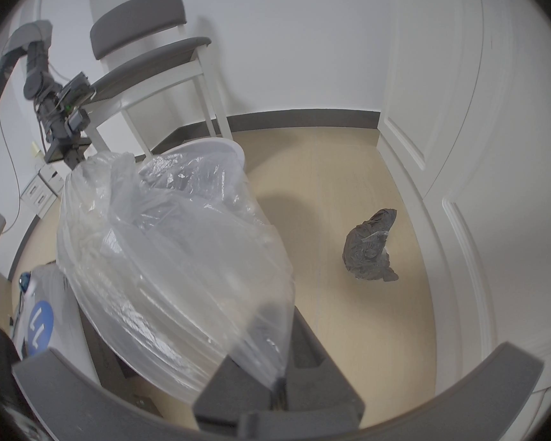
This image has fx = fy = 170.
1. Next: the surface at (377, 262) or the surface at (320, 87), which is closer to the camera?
The surface at (377, 262).
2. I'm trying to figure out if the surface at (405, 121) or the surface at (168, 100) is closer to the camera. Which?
The surface at (405, 121).
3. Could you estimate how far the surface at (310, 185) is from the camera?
Around 507 mm.
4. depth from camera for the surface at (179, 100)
Around 706 mm.
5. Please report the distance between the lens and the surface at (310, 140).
Around 685 mm.
